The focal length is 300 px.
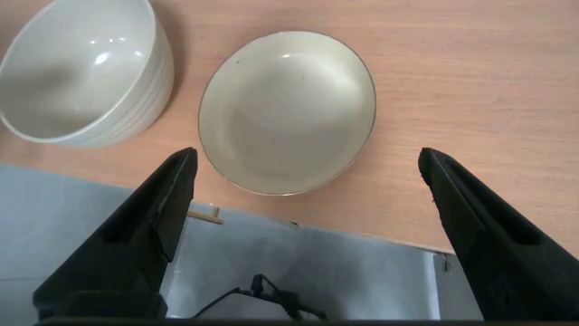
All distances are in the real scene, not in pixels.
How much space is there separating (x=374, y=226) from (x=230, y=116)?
0.163 m

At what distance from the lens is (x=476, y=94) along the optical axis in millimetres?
241

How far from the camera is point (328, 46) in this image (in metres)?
0.267

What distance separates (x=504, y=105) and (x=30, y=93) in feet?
1.391

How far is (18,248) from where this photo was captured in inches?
19.64

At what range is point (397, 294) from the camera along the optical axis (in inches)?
34.03

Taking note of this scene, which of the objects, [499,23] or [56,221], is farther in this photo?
[56,221]

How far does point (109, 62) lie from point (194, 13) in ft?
0.366

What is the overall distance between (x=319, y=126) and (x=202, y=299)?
1.015 meters

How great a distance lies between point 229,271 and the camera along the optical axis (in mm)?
1042

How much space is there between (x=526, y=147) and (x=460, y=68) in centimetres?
8.4

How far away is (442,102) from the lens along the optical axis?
0.799 feet

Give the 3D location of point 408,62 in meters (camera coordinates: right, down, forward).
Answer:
(0.109, -0.091, 0.264)

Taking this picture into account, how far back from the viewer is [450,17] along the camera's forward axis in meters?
0.274

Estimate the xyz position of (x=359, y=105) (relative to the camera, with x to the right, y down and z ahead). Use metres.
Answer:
(0.061, -0.049, 0.248)

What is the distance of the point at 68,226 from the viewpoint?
0.571 meters

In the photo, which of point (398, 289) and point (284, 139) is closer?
point (284, 139)

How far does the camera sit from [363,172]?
9.27 inches

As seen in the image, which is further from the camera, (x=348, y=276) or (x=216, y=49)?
(x=348, y=276)

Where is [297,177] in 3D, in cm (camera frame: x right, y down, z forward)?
(0.8, 1.1, 24.2)

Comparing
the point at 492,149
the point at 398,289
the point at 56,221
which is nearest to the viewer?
the point at 492,149

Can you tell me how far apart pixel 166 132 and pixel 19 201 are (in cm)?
39.7

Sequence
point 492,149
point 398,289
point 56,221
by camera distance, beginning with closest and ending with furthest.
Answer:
point 492,149 < point 56,221 < point 398,289
